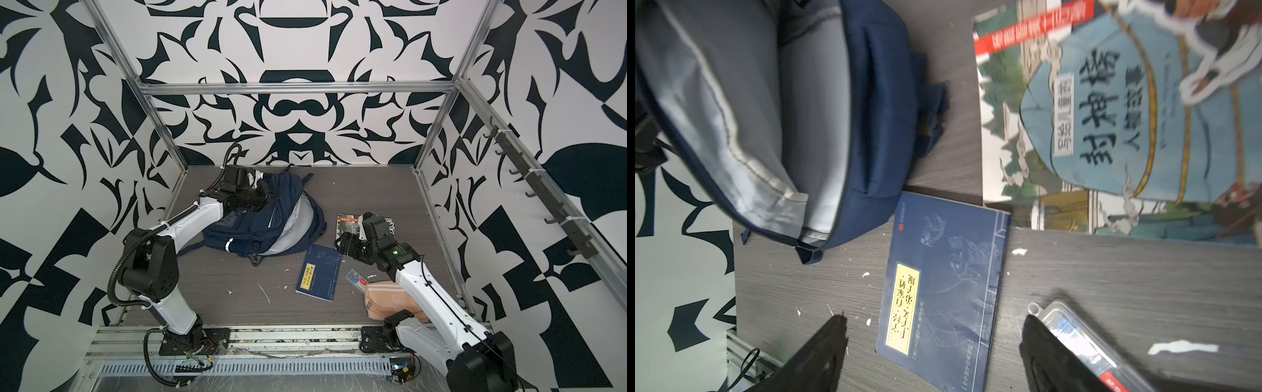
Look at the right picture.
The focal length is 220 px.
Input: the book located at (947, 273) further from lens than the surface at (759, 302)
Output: Nope.
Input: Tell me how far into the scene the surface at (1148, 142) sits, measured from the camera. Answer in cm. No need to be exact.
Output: 16
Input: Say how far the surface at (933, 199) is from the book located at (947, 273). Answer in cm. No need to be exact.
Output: 7
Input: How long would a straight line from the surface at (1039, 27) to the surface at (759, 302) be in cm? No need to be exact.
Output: 68
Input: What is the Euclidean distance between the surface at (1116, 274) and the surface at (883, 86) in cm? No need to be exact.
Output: 23
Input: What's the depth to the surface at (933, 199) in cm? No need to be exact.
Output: 24
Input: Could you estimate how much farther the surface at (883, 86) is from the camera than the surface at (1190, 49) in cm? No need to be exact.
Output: 5
